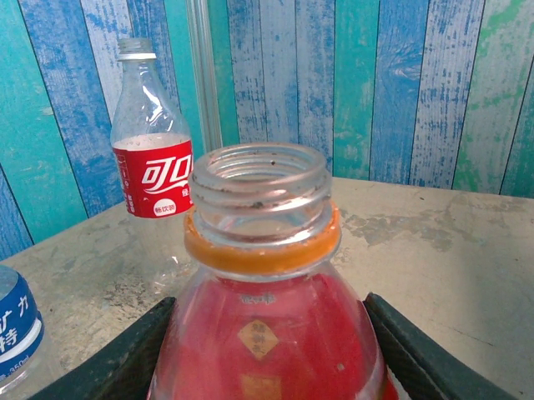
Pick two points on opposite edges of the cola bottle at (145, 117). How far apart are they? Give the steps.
Real size ~ 19.8 cm
Opposite edges: (127, 38), (176, 251)
Size in pixels = sqrt((176 - 127)**2 + (251 - 38)**2) = 219 px
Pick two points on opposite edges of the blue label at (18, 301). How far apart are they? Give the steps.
Real size ~ 4.1 cm
Opposite edges: (18, 274), (18, 342)
Size in pixels = 342 - 274 = 68 px
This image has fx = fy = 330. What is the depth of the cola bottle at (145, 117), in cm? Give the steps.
Distance from the camera = focal length * real size / size in pixels = 330 * 19.8 / 219 = 29.8 cm
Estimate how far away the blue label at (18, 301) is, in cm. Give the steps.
Distance from the camera = focal length * real size / size in pixels = 330 * 4.1 / 68 = 19.9 cm
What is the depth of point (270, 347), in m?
0.061
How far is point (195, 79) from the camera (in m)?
0.776
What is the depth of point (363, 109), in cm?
65.9
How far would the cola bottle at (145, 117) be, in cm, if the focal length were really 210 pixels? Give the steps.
Distance from the camera = focal length * real size / size in pixels = 210 * 19.8 / 219 = 19.0 cm
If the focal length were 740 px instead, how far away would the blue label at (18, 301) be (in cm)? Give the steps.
Distance from the camera = focal length * real size / size in pixels = 740 * 4.1 / 68 = 44.6 cm
